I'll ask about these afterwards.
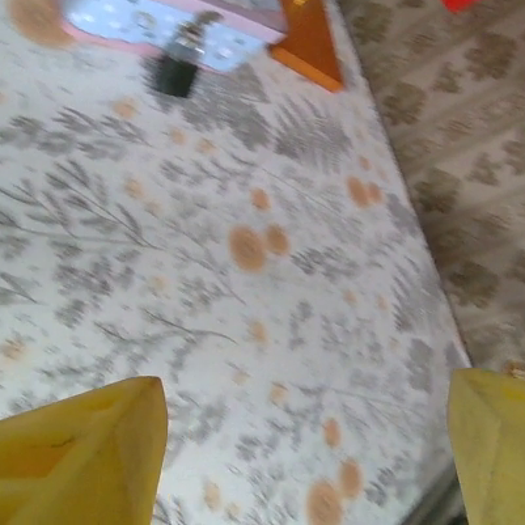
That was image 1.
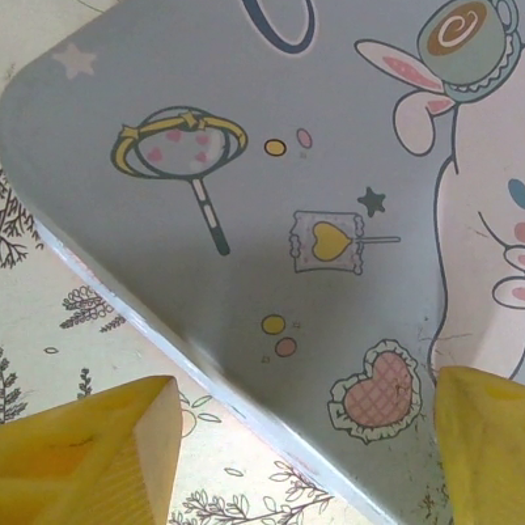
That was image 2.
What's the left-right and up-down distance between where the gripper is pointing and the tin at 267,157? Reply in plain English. Along its own axes, the gripper should go toward the tin at 267,157 by 0.008 m to the left and 0.038 m up.
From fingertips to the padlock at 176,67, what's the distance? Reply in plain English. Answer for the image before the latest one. The Euclidean distance from the gripper fingertips to the padlock at 176,67 is 0.352 m.
